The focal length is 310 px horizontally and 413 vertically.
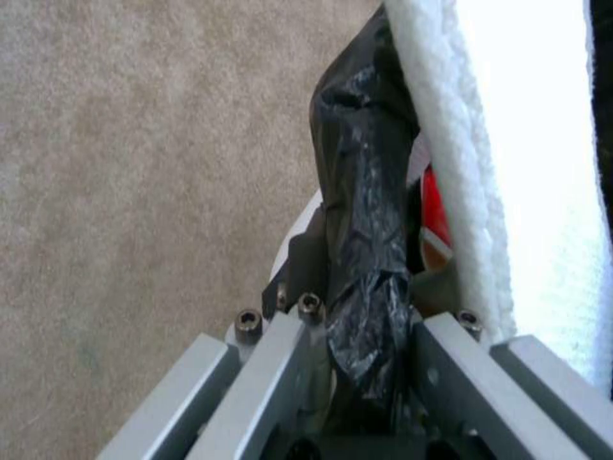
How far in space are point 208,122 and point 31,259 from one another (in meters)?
0.24

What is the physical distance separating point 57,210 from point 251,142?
9.83 inches

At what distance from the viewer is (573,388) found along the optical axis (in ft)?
0.22

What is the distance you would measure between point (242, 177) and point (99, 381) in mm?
251

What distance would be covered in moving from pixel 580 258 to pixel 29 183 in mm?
470

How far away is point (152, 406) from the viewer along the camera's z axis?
67mm

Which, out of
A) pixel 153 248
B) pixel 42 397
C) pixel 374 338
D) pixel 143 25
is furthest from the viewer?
pixel 143 25

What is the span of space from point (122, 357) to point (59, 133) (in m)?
0.22

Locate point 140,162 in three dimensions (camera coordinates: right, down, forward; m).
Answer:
(-0.212, -0.064, 0.402)

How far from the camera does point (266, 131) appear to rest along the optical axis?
0.50 meters

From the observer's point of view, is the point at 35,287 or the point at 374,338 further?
the point at 35,287

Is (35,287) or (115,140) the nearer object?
(35,287)

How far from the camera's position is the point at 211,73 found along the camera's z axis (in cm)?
49.1

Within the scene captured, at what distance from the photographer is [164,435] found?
0.06 meters

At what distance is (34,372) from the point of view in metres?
0.30

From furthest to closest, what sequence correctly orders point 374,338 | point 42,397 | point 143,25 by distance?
point 143,25 → point 42,397 → point 374,338

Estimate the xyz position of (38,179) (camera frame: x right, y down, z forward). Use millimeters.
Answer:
(-301, -41, 351)

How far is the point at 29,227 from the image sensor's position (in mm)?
334

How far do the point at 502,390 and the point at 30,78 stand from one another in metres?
0.52

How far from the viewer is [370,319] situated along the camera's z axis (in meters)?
0.09

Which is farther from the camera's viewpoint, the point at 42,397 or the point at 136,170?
the point at 136,170

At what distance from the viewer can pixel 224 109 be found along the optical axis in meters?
0.48

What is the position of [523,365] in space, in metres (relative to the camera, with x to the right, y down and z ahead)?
(0.053, 0.025, 0.075)
